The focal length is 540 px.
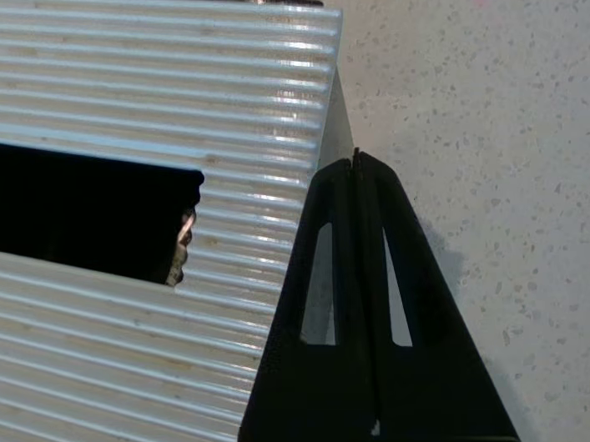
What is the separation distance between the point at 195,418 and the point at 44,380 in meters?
0.04

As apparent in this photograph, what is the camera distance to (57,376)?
5.40 inches

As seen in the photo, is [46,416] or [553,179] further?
[553,179]

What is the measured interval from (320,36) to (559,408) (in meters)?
0.21

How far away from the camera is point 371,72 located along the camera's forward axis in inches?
11.67

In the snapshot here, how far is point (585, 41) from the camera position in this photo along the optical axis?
27.6 centimetres

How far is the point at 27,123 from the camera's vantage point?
0.15m

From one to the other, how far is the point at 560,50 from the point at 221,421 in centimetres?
25.9

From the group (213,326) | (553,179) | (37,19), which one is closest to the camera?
(213,326)

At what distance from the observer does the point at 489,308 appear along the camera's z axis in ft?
0.86

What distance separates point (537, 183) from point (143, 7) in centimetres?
21.0

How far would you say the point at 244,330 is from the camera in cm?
12.9

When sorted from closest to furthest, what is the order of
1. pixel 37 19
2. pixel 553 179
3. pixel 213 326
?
pixel 213 326 → pixel 37 19 → pixel 553 179

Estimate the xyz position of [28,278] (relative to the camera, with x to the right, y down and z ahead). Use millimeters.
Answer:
(-70, 15, 144)

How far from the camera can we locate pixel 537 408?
25.2cm

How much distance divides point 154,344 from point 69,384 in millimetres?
24

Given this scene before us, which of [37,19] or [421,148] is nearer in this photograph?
[37,19]

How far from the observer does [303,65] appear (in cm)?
13.5

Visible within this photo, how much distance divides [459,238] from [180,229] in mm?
177

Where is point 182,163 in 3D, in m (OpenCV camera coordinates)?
(-0.029, -0.015, 0.140)

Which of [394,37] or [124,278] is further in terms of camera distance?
[394,37]

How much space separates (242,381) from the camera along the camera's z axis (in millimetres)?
128

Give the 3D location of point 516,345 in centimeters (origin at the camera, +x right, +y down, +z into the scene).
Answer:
(10.6, 5.9, 25.7)
